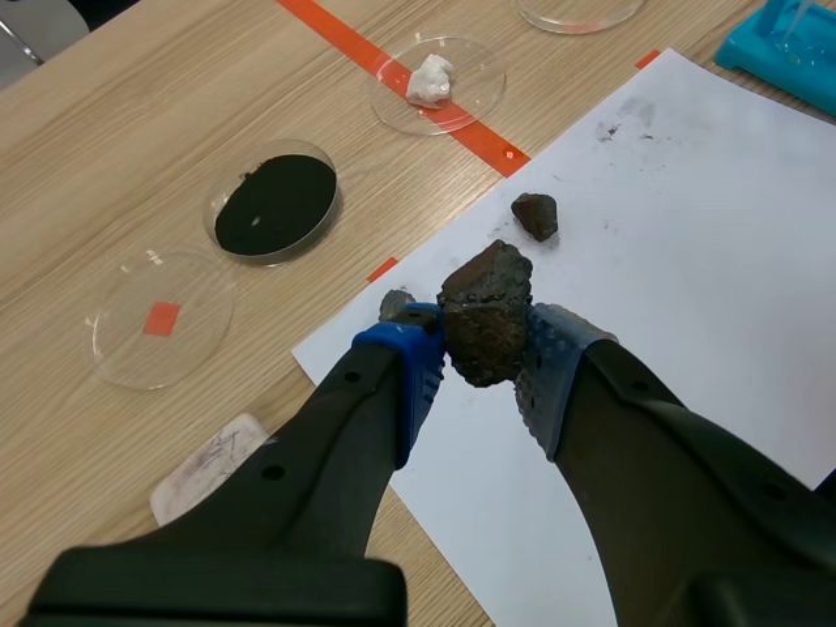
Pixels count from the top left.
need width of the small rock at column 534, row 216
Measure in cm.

2.7 centimetres

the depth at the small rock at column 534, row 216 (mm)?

271 millimetres

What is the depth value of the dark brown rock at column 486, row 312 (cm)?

13.7 centimetres

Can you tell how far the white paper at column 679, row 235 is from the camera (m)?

0.268 metres

